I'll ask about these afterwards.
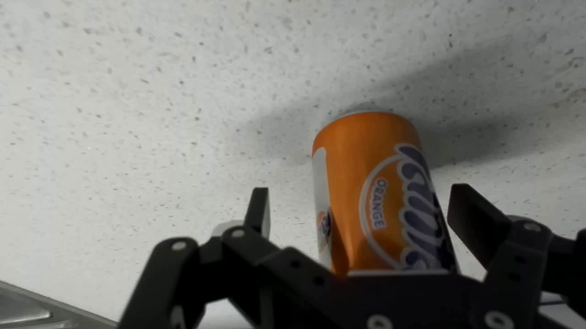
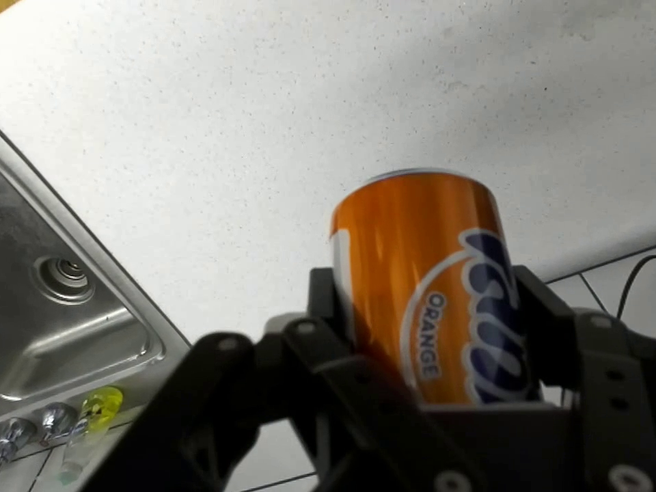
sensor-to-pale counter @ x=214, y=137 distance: 618 mm
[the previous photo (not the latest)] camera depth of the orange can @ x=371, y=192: 140 mm
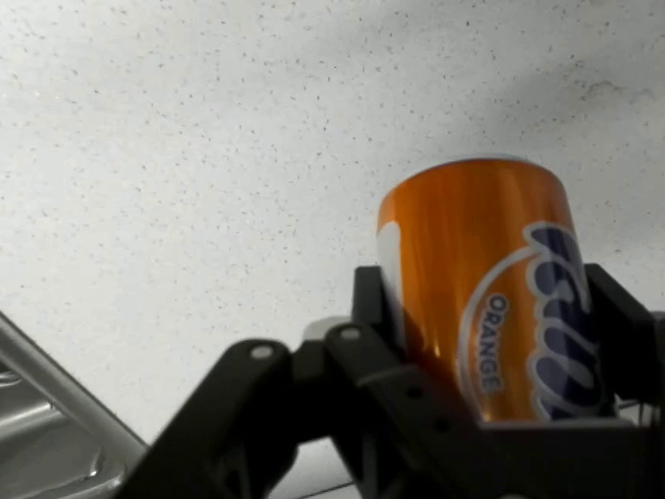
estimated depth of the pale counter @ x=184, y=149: 418 mm
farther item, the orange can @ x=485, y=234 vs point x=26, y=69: point x=26, y=69
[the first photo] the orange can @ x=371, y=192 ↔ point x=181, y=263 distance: 79 mm
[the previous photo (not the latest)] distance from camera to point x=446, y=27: 543 mm
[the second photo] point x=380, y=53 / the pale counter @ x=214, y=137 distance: 224 mm
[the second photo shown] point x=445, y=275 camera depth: 135 mm
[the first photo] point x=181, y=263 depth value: 98 mm
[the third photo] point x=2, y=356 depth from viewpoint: 554 mm
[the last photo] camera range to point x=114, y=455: 634 mm
